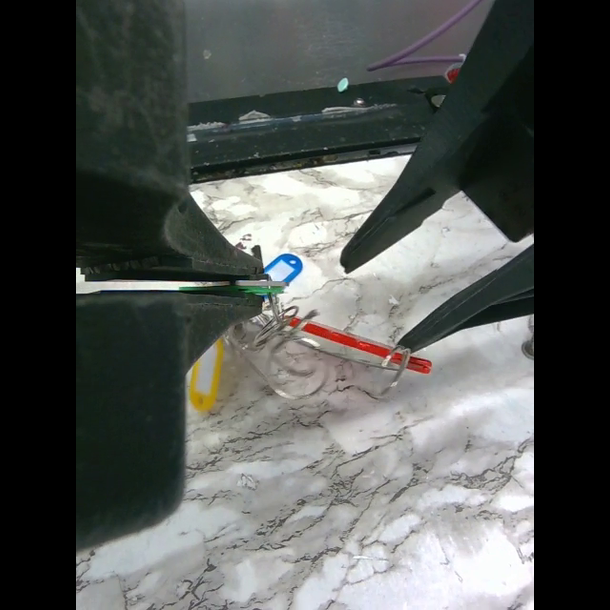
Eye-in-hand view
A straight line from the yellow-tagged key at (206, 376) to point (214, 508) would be 0.079 m long.
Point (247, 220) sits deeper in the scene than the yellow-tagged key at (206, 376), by 0.088 m.
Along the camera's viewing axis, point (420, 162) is 0.148 m out.
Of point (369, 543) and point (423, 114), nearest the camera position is point (369, 543).
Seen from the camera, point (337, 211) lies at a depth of 0.340 m.
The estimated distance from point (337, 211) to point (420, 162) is 0.195 m.
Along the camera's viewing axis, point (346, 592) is 0.181 m out.
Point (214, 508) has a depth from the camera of 0.202 m.
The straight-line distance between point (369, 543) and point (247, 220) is 0.258 m.
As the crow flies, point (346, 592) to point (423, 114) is 0.468 m.
